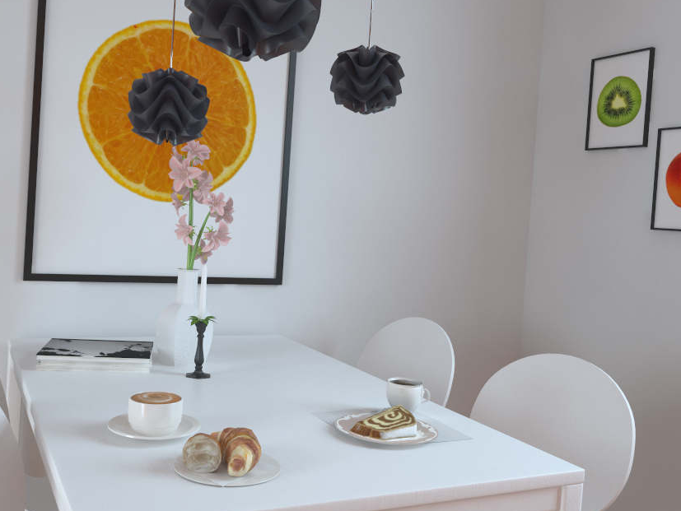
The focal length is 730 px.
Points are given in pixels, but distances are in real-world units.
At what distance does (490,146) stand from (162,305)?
4.47ft

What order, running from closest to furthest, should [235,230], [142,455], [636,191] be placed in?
[142,455] < [235,230] < [636,191]

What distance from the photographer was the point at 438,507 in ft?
3.76

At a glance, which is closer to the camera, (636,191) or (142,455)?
(142,455)

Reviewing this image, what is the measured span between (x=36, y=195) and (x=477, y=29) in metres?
1.67

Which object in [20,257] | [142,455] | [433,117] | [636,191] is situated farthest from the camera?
[433,117]

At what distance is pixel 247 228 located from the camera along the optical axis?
2.32m

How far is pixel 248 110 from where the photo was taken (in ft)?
7.51

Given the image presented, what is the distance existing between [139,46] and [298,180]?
2.16 feet

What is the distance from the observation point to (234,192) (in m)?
2.29

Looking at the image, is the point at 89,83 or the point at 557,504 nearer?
the point at 557,504

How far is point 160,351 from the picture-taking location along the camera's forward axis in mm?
1828

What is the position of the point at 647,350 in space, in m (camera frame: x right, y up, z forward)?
(0.98, -0.30, 2.42)

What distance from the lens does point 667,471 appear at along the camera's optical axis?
2351 mm

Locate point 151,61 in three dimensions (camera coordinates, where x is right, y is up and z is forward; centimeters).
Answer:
(-56, 58, 213)

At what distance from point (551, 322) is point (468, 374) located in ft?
1.20

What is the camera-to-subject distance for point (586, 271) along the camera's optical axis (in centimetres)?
264

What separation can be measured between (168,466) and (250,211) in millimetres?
1290

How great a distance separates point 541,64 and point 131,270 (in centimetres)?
175

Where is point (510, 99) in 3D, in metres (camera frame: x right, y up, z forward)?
(0.64, 0.59, 2.80)

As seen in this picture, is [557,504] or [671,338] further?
[671,338]

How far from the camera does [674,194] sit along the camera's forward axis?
2.34 metres

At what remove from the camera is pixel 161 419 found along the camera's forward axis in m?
1.23
